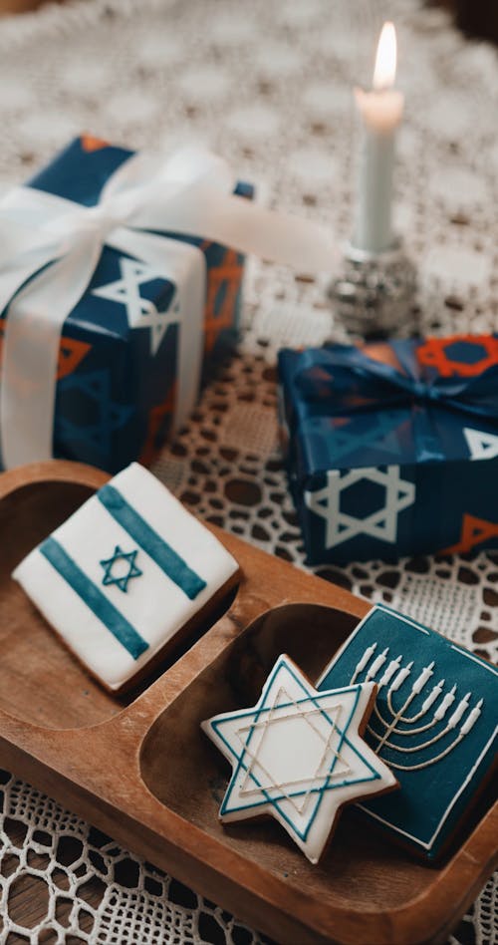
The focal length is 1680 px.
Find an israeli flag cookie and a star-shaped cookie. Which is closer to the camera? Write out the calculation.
Israeli flag cookie: pixel (125, 576), depth ~ 68.3 cm
Star-shaped cookie: pixel (300, 755), depth ~ 61.8 cm
Depths: 61.8 < 68.3
Answer: star-shaped cookie
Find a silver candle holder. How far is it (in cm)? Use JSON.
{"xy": [375, 291], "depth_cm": 83.0}
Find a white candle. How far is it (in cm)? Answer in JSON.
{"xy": [378, 149], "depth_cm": 79.8}
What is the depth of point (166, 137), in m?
1.005
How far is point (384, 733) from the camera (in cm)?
62.4
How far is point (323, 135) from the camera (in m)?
1.002
